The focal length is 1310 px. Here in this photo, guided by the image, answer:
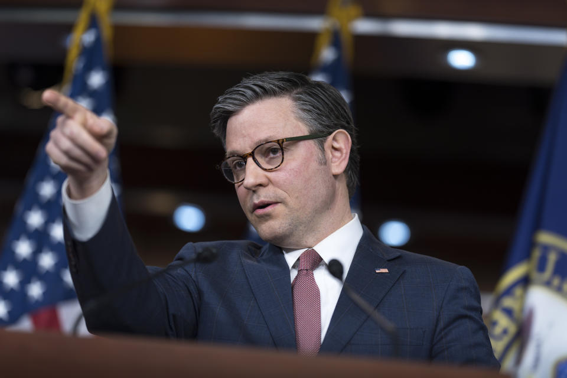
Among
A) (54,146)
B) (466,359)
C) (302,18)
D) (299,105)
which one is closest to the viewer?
(54,146)

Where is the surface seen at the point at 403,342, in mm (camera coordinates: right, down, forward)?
(265, 339, 2883)

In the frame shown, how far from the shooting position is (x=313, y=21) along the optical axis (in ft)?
25.2

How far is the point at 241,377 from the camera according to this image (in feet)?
5.30

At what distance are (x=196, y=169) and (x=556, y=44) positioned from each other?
6463 mm

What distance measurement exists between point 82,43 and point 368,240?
3663 millimetres

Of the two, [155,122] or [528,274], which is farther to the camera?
[155,122]

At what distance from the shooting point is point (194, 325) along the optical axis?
3160mm

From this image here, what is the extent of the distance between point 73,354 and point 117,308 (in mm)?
975

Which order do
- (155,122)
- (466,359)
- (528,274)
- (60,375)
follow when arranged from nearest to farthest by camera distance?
(60,375) → (466,359) → (528,274) → (155,122)

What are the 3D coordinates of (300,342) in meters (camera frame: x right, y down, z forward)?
(0.04, 0.34, 2.93)

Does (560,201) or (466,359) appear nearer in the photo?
(466,359)

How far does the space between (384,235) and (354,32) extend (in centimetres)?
540

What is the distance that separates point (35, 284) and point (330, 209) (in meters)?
2.94

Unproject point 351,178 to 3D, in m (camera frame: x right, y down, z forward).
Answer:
(0.19, -0.03, 3.71)

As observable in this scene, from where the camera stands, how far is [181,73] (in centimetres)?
1098

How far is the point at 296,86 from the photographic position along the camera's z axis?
11.6ft

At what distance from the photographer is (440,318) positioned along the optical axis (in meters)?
2.96

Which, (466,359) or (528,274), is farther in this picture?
(528,274)

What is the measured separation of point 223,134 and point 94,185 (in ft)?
3.80

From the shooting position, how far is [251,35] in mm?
7852

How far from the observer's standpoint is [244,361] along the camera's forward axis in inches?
64.2

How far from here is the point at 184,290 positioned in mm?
3176
